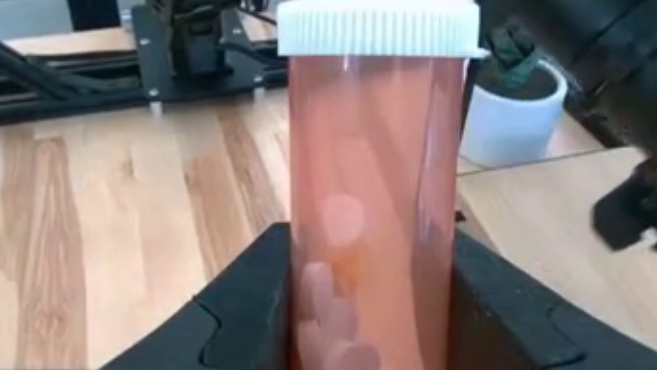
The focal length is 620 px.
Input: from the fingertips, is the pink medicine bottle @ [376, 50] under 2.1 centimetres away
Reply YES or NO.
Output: NO
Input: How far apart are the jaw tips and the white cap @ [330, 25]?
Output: roughly 4.6 centimetres
